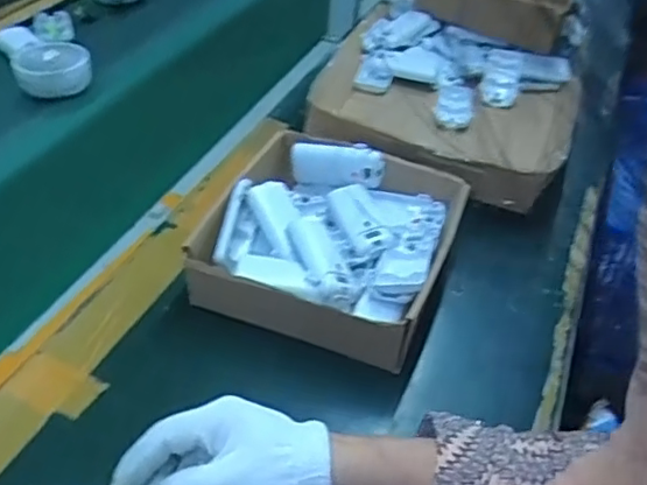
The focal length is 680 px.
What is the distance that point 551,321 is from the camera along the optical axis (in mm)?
634

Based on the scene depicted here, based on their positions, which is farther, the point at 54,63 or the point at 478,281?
the point at 54,63

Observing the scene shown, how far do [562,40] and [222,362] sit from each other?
2.406ft

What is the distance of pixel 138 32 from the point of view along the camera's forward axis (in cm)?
109.3

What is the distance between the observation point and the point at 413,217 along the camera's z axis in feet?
2.226

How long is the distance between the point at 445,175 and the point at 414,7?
0.444 meters

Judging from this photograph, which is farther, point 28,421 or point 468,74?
point 468,74

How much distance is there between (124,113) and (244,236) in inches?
22.54

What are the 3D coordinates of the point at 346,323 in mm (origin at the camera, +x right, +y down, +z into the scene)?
(19, 64, 541)

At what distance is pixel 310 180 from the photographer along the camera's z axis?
27.76 inches

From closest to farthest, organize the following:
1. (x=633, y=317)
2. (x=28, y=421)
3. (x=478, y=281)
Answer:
(x=28, y=421), (x=478, y=281), (x=633, y=317)

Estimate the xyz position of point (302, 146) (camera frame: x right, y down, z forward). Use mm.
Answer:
(-21, -97, 686)

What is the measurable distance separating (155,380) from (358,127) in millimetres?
329

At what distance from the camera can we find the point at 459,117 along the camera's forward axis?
86.0cm

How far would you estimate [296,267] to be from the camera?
595 millimetres

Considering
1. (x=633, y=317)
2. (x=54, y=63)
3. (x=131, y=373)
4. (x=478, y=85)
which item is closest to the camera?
(x=131, y=373)

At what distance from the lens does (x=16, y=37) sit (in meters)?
0.901

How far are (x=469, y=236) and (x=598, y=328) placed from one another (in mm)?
839

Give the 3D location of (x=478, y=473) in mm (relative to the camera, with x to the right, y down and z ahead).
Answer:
(99, 148, 434)

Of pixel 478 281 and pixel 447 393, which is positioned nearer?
pixel 447 393

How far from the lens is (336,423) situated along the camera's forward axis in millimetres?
606

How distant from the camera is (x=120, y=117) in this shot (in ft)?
3.654

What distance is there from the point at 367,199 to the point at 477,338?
0.174 m
